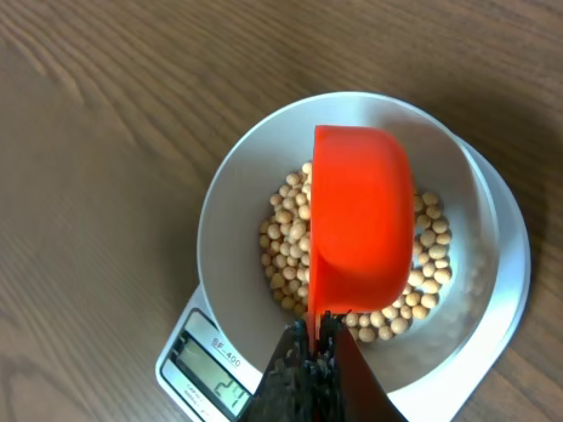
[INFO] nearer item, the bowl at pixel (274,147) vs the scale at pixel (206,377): bowl
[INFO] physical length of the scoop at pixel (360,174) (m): 0.050
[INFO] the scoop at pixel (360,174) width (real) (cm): 2.6
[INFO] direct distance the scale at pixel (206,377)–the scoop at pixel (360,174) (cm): 19.1
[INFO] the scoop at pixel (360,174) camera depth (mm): 100
